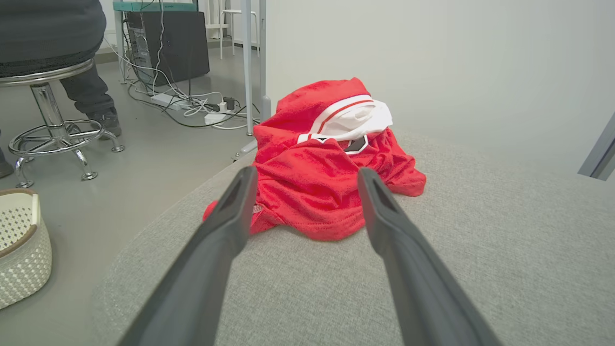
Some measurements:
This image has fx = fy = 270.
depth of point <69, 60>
That's 78.6 cm.
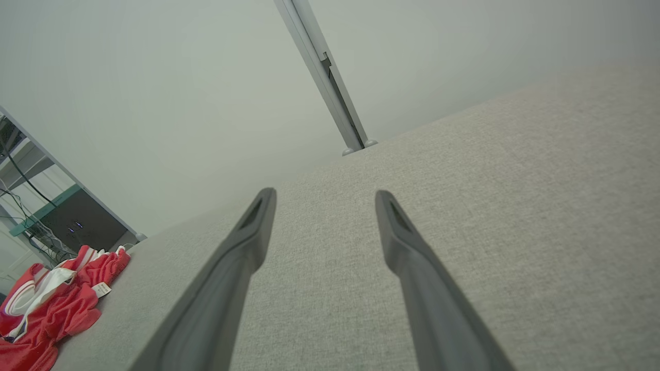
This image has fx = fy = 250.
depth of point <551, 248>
That's 16.3 cm.
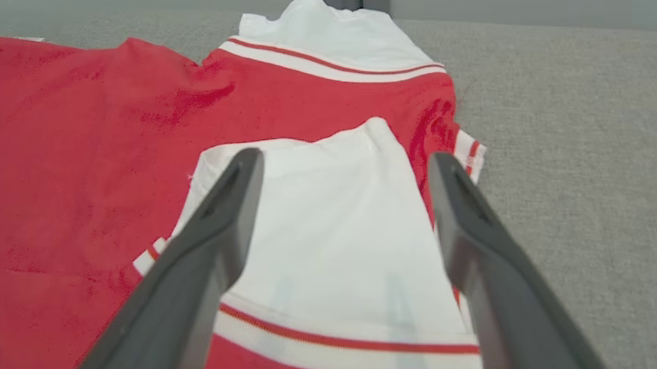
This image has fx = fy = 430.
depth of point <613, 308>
That's 18.4 cm.
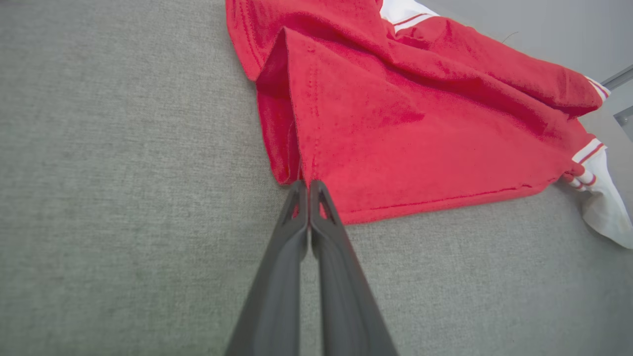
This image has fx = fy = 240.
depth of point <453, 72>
That's 20.3 cm.
